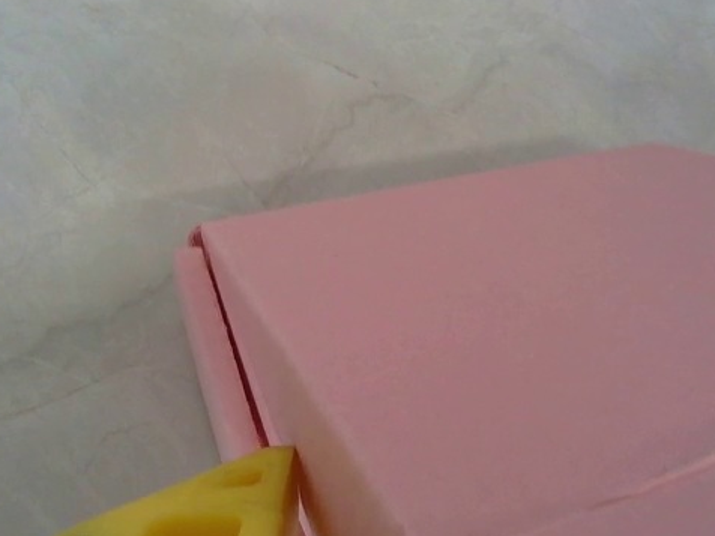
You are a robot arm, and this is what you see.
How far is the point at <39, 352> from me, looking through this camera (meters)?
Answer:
0.150 m
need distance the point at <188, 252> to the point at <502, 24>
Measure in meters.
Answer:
0.172 m
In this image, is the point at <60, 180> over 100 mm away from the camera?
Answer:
Yes
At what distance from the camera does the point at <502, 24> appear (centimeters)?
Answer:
25.1 cm
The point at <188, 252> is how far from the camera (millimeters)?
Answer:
159 mm
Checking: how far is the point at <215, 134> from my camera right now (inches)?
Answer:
7.5 in
